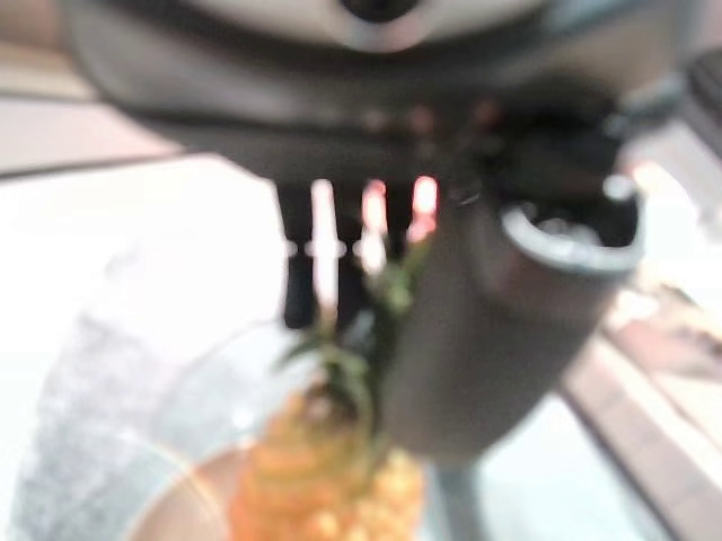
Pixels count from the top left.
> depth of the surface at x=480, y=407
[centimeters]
8.1
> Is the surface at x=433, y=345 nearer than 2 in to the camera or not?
No
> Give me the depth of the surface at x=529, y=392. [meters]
0.075
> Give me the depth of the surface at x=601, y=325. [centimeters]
6.1
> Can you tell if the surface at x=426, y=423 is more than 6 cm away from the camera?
Yes
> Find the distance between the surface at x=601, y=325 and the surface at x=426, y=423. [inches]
2.0
